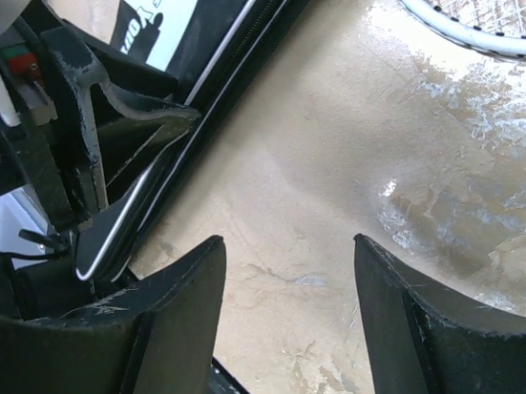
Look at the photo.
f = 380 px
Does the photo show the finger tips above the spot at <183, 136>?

No.

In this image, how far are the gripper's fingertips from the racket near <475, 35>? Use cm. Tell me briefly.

Measured at the fingertips, my distance to the racket near <475, 35> is 12.4cm.

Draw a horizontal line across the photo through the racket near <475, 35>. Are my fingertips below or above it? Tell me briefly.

The fingertips appear below the racket near <475, 35> in the photo.

